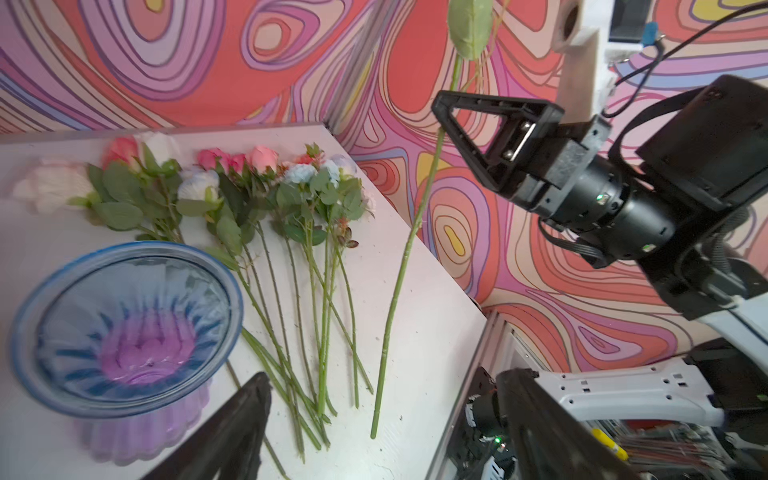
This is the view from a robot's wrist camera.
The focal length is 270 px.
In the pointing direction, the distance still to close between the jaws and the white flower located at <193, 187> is 33 cm.
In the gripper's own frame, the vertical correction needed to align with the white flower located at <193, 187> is 3 cm down.
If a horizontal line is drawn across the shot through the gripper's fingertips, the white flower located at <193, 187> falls above it.
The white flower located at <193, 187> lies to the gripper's left.
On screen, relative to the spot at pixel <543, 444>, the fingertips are higher.
